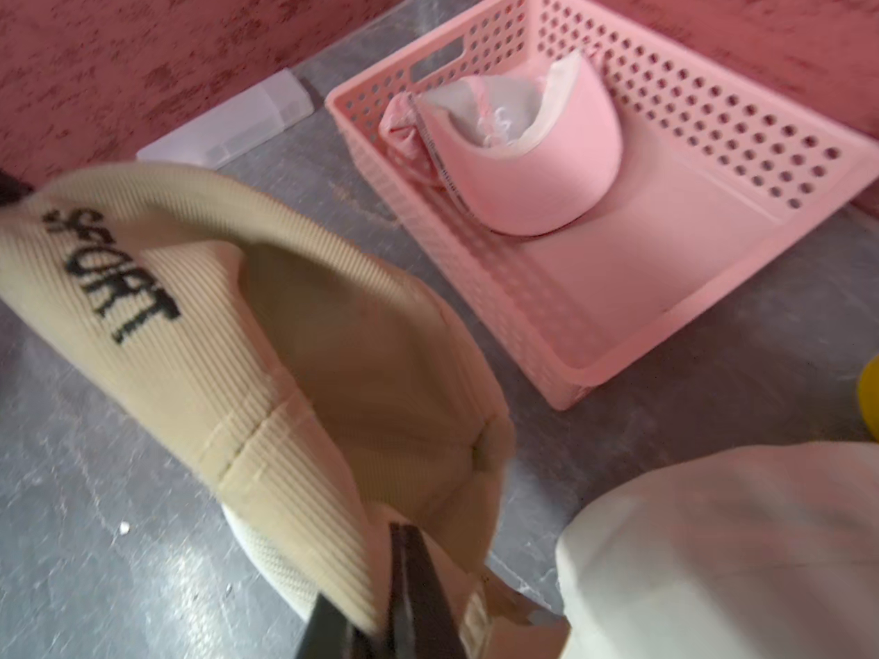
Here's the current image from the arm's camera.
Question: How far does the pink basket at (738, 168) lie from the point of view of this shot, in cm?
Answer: About 38.1 cm

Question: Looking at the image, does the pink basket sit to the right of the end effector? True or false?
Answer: True

